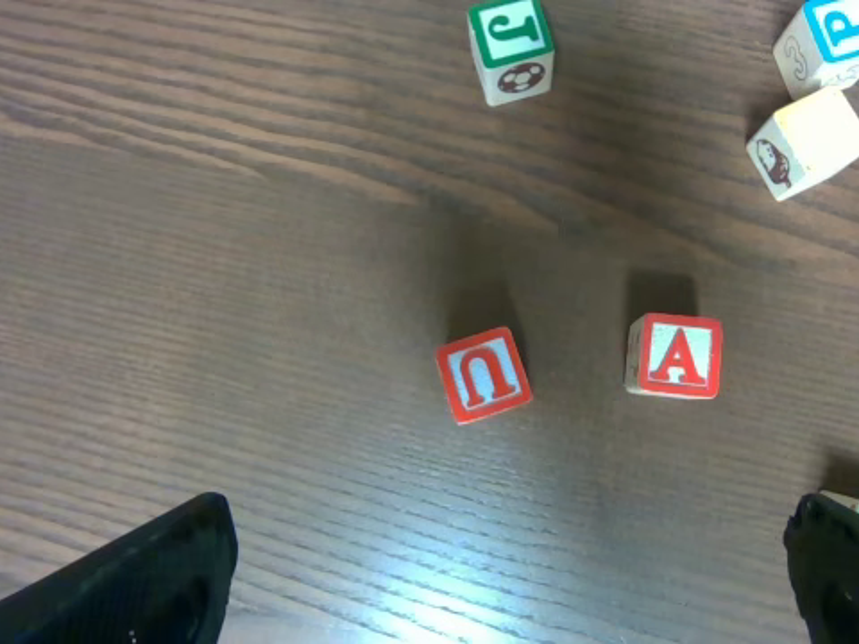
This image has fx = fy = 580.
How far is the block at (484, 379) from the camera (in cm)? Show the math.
Real size ~ 3.0 cm
Opposite edges: (470, 337), (495, 413)
Size in the image = sqrt((495 - 470)**2 + (413 - 337)**2) = 80 px
Depth = focal length * real size / size in the image = 580 * 3.0 / 80 = 21.8 cm
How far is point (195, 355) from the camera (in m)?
0.251
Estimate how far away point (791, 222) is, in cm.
25.5
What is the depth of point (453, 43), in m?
0.269
